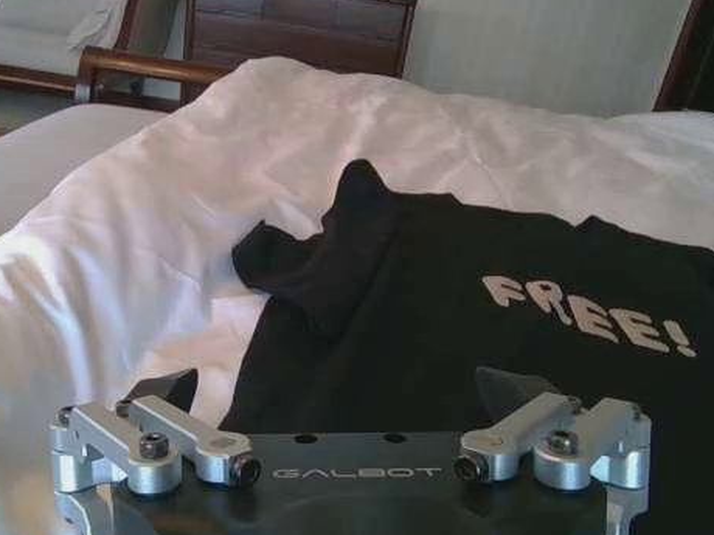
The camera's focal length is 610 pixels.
The camera is separated from the surface at (578, 73) by 366.6 centimetres.
Given the surface at (385, 84) and the surface at (218, 298), the farther one from the lens is the surface at (385, 84).
By my estimate, the surface at (354, 56) is 311.6 centimetres from the camera.
The distance of the surface at (218, 298) from the surface at (379, 354) is about 13.5 centimetres.
From the viewpoint of this photo, the surface at (446, 162) is 88.6 centimetres away.
The distance between the lens and the surface at (649, 166) is 115.8 centimetres.
The distance from the camera to the surface at (379, 354) is 39.5 centimetres.
